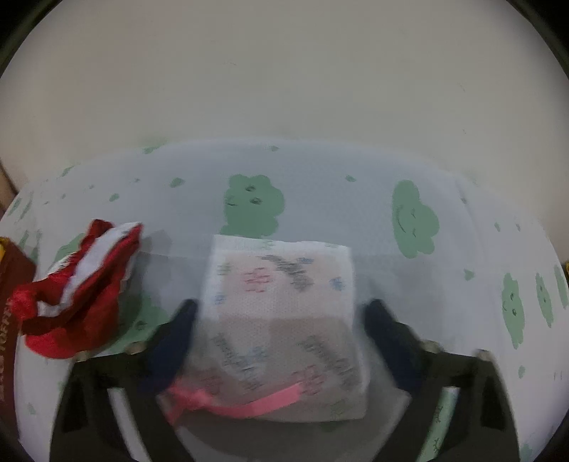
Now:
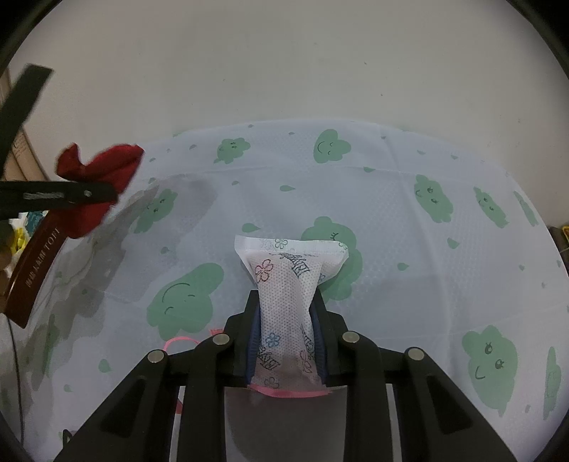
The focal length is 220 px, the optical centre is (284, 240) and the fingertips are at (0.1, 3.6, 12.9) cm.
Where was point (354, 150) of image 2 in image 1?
[442, 228]
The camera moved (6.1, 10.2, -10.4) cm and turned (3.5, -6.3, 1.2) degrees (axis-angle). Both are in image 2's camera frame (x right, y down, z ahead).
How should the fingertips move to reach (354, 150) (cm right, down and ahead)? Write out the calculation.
Same point in image 1: (442, 228)
Lens distortion: too large to triangulate
Estimated depth ≈ 23.1 cm
Right of the camera ≈ 8.2 cm
Down from the camera ≈ -10.5 cm
From the fingertips = (right, down, depth) − fingertips = (8.2, -10.5, 23.1) − (0.1, 3.6, 12.9) = (8.1, -14.1, 10.2) cm
Would the fingertips close on that exact spot? no
